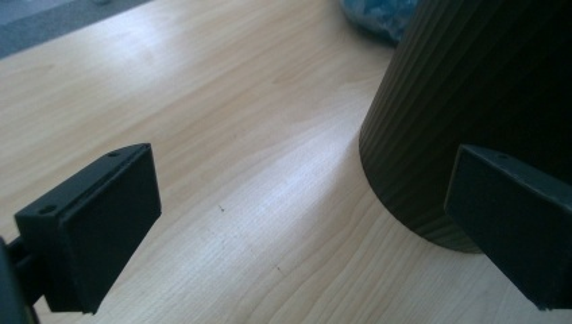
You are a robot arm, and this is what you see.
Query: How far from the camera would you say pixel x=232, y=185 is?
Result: 27.4 cm.
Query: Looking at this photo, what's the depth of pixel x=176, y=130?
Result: 29.7 cm.
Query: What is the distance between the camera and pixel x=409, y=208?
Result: 25.2 cm.
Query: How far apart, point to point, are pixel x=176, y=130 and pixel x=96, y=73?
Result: 12.1 cm.
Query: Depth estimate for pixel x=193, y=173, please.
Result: 27.6 cm.
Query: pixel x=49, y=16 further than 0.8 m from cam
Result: Yes.
